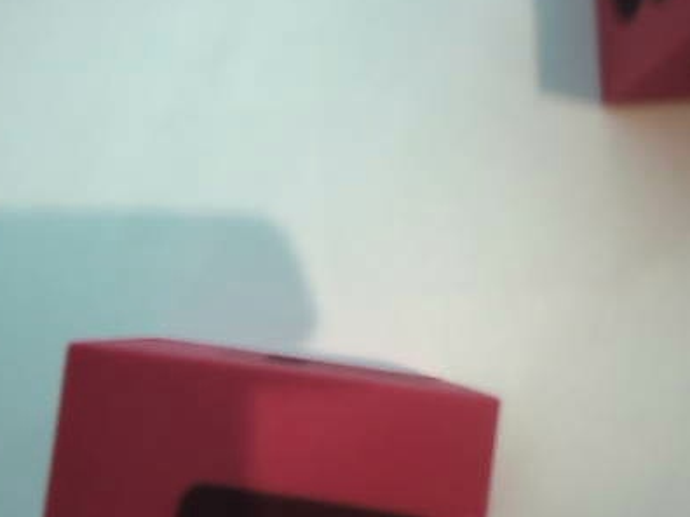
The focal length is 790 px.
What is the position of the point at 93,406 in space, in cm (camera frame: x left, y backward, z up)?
(2.9, -9.1, -1.7)

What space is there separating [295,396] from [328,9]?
3.24 inches

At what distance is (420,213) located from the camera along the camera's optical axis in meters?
0.14

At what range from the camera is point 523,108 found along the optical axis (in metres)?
0.14

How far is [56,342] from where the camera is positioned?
14.4 centimetres

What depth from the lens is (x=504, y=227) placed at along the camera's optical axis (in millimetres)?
143

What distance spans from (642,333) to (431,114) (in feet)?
0.18

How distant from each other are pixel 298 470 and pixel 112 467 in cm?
2.2

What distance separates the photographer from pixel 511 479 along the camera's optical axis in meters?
0.14

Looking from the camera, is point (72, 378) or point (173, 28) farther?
point (173, 28)

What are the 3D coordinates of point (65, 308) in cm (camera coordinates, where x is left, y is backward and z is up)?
(5.2, -14.4, -0.9)

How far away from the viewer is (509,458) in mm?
141

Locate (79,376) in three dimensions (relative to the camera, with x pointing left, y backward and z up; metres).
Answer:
(0.031, -0.091, -0.014)

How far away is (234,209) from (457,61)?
4.8cm

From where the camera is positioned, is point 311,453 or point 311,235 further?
point 311,235

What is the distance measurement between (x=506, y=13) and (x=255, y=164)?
52 mm

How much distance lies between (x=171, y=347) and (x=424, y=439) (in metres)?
0.04

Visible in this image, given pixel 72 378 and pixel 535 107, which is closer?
pixel 72 378

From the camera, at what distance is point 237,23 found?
147mm

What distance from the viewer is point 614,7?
135 millimetres

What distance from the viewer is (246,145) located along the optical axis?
14.5 cm
